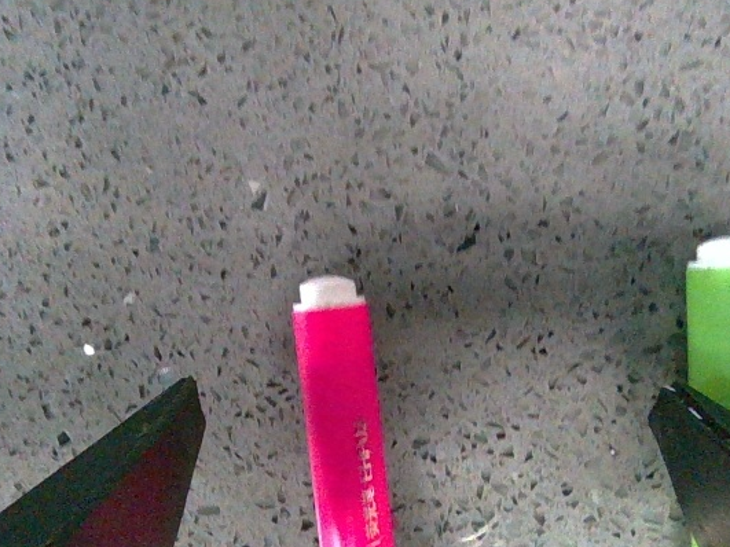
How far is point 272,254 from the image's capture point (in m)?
0.124

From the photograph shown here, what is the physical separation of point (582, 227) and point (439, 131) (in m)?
0.037

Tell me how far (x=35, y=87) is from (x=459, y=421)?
5.01 inches

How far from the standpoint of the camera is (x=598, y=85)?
117mm

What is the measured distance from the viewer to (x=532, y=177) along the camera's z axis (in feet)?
0.387

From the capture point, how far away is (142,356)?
12.8 centimetres

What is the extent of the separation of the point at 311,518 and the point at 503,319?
0.204 feet

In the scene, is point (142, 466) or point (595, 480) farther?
point (595, 480)

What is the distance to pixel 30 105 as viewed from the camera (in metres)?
0.132

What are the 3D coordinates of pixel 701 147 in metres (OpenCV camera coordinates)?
(0.071, -0.027, 0.114)

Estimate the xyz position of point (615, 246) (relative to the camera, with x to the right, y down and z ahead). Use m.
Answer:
(0.053, -0.006, 0.115)

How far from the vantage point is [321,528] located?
0.359 feet

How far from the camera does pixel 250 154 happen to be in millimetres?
125

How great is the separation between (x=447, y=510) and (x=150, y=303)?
82mm

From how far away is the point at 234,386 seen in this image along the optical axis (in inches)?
4.93

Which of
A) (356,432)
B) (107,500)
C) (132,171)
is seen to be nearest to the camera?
(107,500)

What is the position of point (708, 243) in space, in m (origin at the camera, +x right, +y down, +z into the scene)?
(0.068, -0.006, 0.107)

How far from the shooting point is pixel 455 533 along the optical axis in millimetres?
119

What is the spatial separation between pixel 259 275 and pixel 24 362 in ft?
0.202

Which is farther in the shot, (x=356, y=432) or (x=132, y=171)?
(x=132, y=171)

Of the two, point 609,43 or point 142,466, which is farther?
point 609,43

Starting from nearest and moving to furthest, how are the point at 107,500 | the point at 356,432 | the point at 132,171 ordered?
the point at 107,500
the point at 356,432
the point at 132,171

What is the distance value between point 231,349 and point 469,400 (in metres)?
0.055
